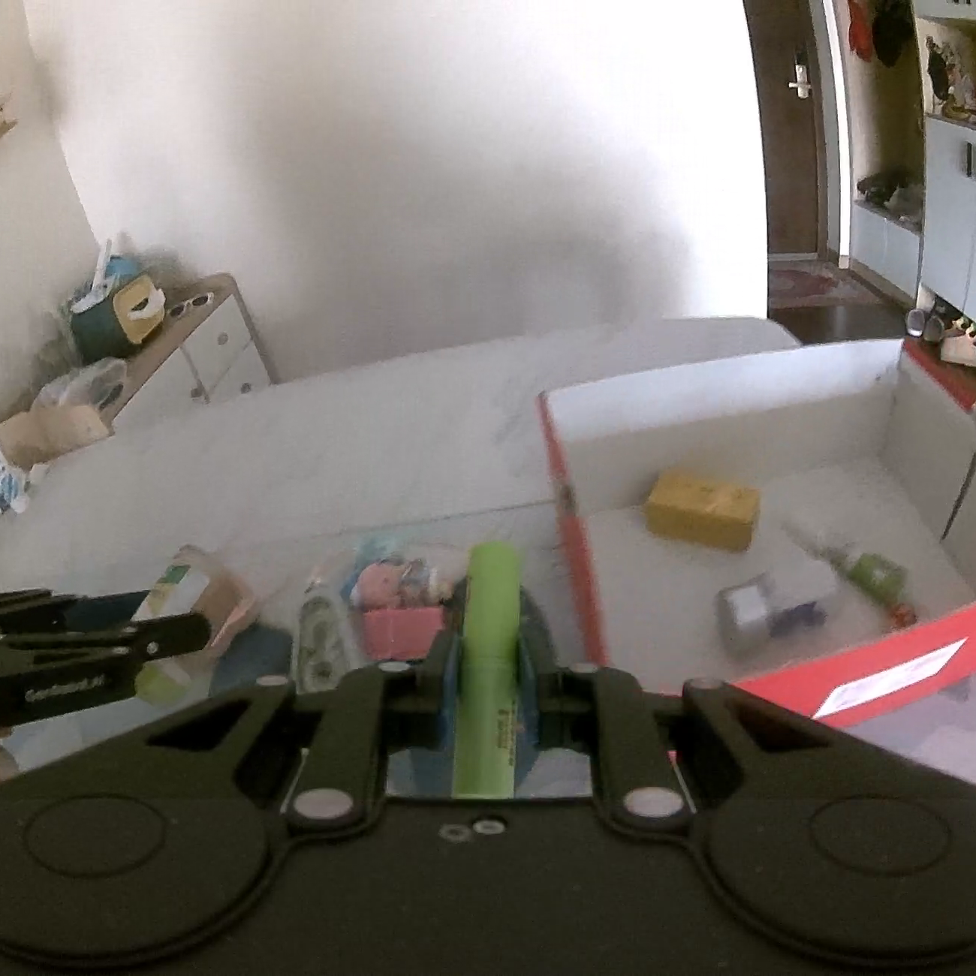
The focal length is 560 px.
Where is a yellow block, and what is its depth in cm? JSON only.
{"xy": [702, 507], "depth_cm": 33.4}
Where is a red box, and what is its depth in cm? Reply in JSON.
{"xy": [878, 661], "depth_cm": 17.7}
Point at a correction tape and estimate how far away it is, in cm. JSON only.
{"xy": [315, 646], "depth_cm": 32.7}
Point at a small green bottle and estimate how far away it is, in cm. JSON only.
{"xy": [871, 575], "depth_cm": 28.1}
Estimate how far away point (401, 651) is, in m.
0.333
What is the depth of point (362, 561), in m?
0.383
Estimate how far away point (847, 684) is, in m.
0.189
